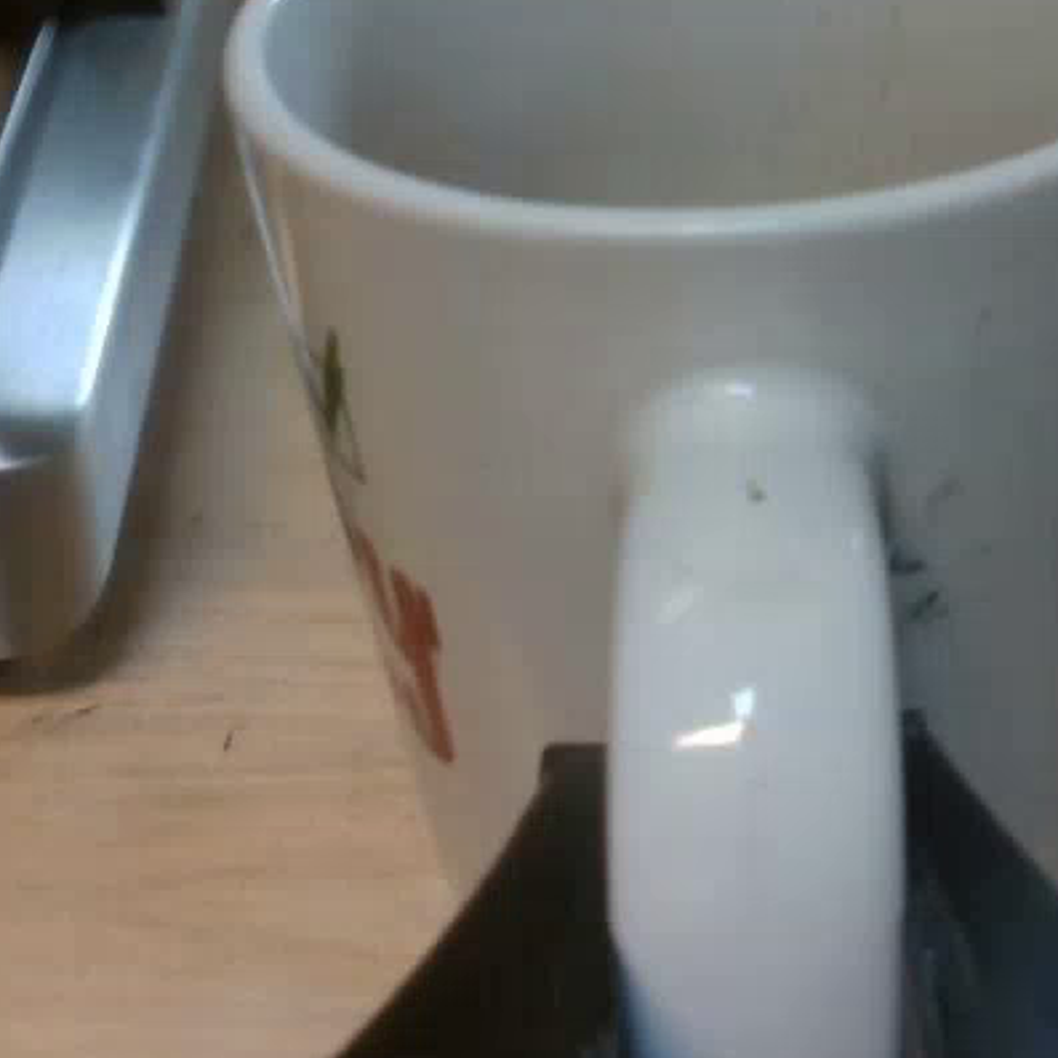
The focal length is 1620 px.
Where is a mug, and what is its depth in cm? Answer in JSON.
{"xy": [672, 67], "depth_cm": 16.3}
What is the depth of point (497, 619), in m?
0.130
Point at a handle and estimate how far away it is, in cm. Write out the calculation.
Position in the image: (755, 726)
Opposite edges: (611, 731), (896, 731)
Apparent span = 896 − 611 = 285 px
True span ≈ 1.6 cm
Distance from the camera = focal length × true span ÷ apparent span = 1620 × 1.6 ÷ 285 = 9.1 cm
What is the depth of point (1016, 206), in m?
0.107
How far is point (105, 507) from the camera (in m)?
0.273
